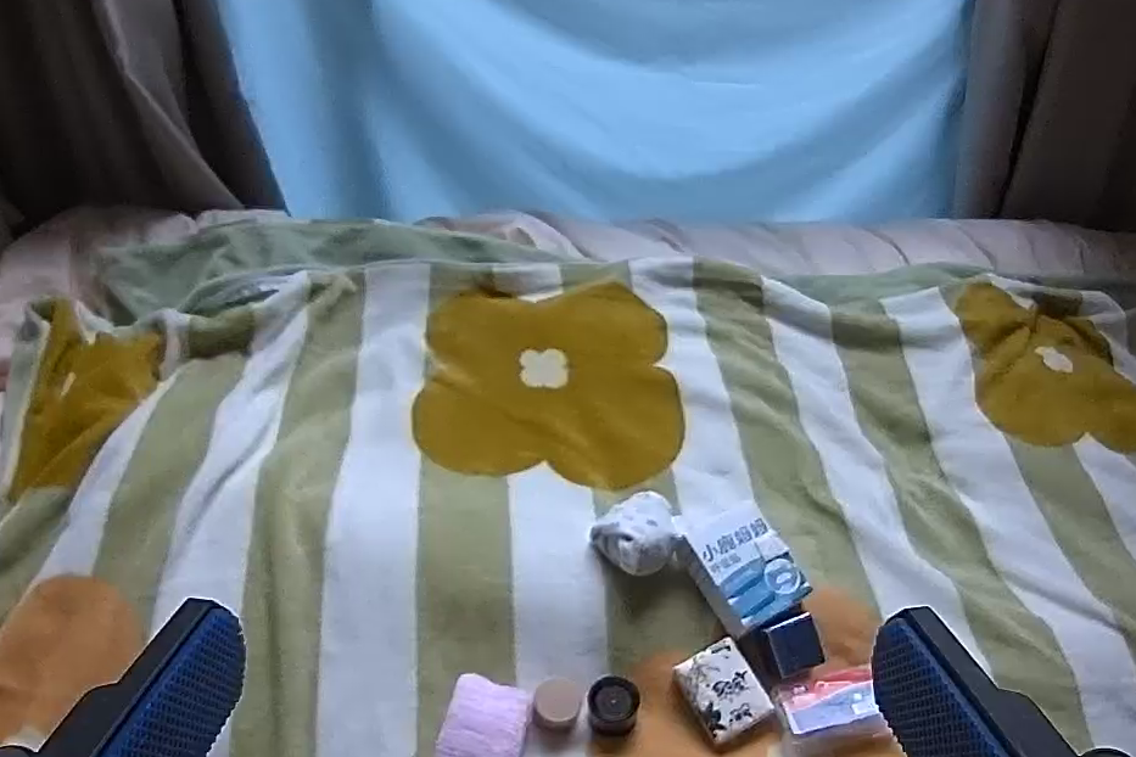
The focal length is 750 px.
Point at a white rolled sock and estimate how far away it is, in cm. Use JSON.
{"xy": [636, 531], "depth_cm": 54.5}
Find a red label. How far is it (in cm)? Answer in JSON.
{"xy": [824, 713], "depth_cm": 43.8}
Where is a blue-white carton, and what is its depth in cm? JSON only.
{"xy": [739, 567], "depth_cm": 51.9}
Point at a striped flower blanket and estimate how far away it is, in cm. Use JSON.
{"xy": [343, 506], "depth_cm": 57.9}
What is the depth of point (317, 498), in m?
0.584
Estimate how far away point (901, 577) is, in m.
0.526
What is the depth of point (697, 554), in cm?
52.5
